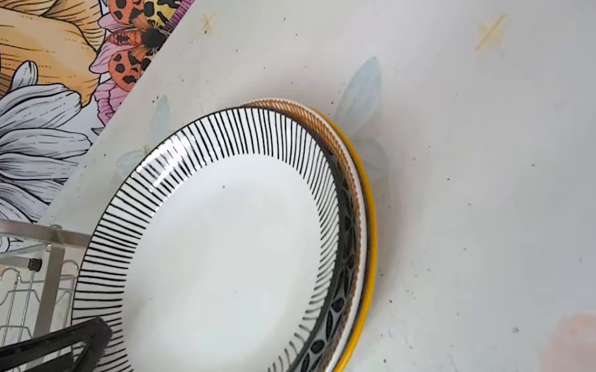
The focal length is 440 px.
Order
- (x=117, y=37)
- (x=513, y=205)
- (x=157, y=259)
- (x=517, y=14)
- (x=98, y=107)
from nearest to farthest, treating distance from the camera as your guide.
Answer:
1. (x=513, y=205)
2. (x=517, y=14)
3. (x=157, y=259)
4. (x=117, y=37)
5. (x=98, y=107)

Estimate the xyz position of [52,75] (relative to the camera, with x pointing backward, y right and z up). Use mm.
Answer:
(-504, -285, 120)

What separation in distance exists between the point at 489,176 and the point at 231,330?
0.188 m

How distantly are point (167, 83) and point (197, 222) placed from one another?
0.700 ft

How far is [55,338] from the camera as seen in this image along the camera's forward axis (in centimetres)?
25.4

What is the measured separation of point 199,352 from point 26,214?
44.3 cm

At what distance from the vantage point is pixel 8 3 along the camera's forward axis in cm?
44.0

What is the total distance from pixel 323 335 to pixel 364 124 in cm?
13.9

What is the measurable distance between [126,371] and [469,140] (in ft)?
0.852

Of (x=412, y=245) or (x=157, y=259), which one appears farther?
(x=157, y=259)

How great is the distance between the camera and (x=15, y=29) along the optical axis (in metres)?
0.458

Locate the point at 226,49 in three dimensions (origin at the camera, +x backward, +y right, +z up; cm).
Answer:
(-43.2, -7.1, 12.6)

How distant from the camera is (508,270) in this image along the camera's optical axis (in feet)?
0.724

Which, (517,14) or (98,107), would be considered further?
(98,107)

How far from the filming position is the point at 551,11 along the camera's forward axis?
0.242 meters

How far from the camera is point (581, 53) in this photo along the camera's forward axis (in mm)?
227

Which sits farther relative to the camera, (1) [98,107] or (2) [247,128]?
(1) [98,107]

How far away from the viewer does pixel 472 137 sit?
0.822ft

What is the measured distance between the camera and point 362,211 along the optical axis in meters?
0.232

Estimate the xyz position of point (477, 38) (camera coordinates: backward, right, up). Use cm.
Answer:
(-26.5, 10.8, 8.3)

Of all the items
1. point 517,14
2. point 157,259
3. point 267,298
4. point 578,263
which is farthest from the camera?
point 157,259

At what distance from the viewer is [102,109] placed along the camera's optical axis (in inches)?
21.99

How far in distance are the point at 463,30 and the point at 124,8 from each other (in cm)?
38.3
